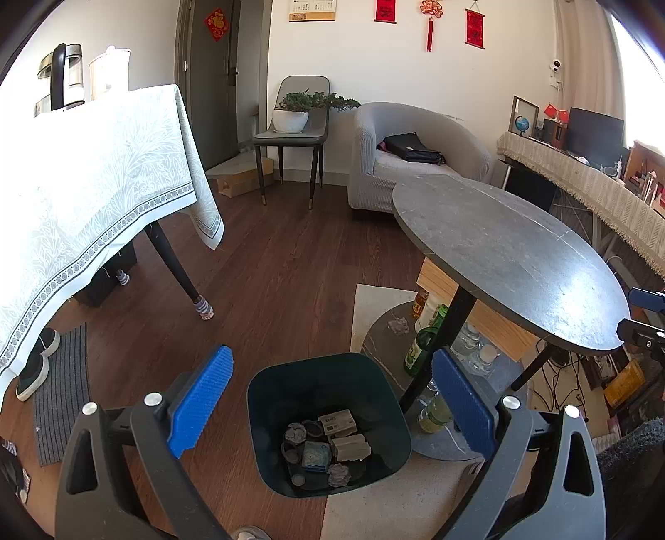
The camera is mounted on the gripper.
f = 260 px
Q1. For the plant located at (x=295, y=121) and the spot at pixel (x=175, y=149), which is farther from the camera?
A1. plant located at (x=295, y=121)

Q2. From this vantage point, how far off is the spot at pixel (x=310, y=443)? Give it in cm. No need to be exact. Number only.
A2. 49

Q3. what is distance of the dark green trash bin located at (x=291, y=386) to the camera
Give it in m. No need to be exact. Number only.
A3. 0.45

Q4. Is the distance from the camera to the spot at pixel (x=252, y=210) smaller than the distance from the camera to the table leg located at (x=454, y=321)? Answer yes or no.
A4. No.

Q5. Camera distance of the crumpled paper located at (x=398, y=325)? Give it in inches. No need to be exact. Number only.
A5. 26

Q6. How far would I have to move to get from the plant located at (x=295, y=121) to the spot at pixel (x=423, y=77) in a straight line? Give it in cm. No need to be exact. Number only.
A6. 92

